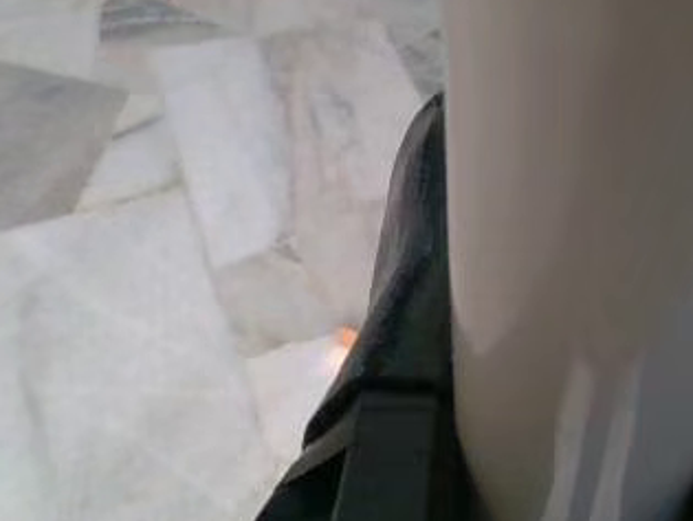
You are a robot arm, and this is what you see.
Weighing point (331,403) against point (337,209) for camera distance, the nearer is point (331,403).
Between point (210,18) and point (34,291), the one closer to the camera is point (34,291).
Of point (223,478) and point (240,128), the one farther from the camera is point (240,128).
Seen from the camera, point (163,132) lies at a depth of 105.7 centimetres.
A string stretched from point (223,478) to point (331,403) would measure 77.9 centimetres.
